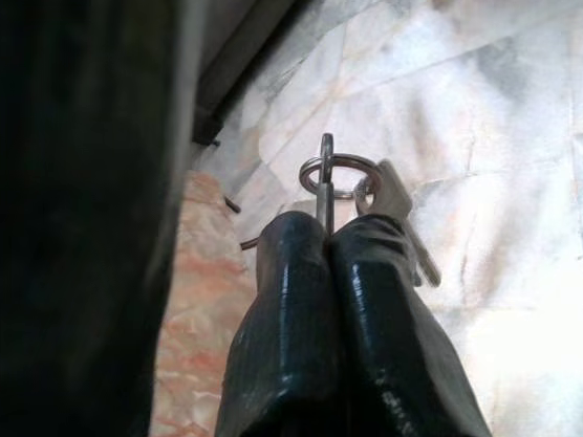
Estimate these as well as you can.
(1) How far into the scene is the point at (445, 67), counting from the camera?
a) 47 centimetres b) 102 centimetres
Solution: b) 102 centimetres
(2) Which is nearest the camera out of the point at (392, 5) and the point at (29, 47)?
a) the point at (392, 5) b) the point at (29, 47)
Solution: b) the point at (29, 47)
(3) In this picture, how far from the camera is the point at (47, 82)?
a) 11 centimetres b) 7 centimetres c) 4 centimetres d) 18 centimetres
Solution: b) 7 centimetres
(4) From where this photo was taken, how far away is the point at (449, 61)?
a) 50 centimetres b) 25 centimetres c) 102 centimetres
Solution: c) 102 centimetres
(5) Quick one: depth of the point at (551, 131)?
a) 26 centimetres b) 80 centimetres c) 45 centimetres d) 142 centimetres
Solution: b) 80 centimetres
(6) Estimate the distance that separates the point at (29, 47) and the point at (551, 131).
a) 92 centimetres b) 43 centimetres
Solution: a) 92 centimetres
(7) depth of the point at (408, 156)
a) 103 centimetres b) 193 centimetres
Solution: a) 103 centimetres
